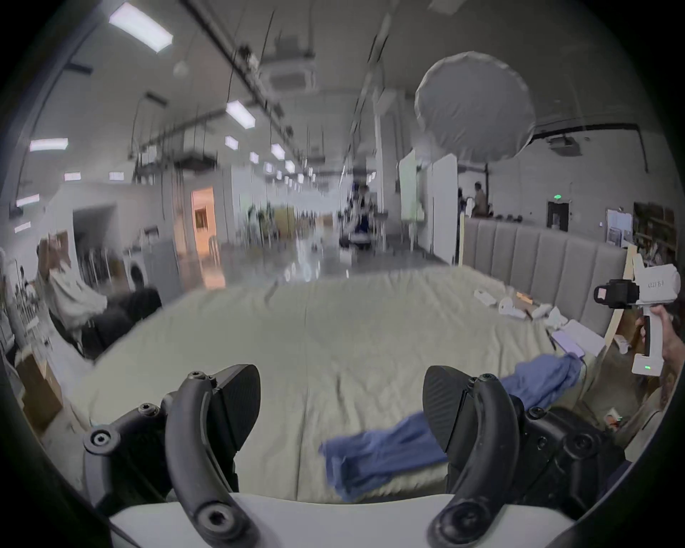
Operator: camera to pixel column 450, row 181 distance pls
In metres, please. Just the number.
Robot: 2.63
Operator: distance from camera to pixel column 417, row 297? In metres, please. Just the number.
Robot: 0.90
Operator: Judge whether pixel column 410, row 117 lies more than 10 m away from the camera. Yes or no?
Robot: no
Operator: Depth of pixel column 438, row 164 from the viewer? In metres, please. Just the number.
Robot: 2.96
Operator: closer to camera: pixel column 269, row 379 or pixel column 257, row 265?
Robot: pixel column 269, row 379
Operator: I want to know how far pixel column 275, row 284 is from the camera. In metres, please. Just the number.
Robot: 1.19
